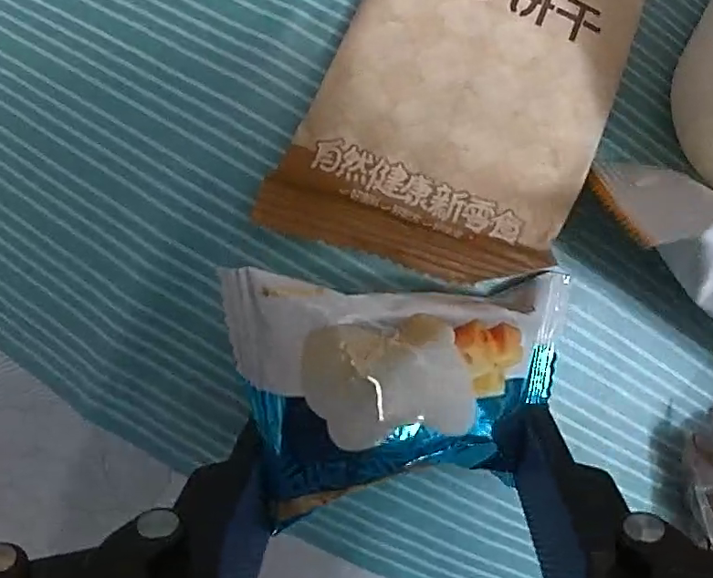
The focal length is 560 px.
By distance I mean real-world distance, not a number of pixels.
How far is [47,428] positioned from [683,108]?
0.550 ft

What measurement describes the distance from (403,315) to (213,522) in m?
0.047

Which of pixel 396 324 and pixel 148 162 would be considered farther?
pixel 148 162

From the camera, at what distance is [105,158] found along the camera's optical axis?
0.117 metres

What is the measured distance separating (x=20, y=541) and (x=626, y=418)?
167 mm

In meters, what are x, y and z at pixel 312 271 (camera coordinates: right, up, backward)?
(-0.009, 0.004, -0.121)

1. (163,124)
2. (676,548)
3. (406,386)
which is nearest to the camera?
(676,548)

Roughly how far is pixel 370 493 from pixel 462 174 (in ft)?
0.244

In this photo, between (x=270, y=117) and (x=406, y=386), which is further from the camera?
(x=270, y=117)

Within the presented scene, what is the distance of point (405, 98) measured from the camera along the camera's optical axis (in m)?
0.105

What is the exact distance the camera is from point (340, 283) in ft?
0.397

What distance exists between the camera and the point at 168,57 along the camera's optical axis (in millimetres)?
115

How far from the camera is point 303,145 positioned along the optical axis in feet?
0.364

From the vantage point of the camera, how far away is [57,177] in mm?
118

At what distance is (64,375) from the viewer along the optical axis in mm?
123

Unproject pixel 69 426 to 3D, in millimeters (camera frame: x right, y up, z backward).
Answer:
(-71, -34, -124)

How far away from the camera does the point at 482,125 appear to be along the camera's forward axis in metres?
0.106

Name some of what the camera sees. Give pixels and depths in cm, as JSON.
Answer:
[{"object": "tan cracker packet", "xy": [488, 71], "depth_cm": 10.5}]
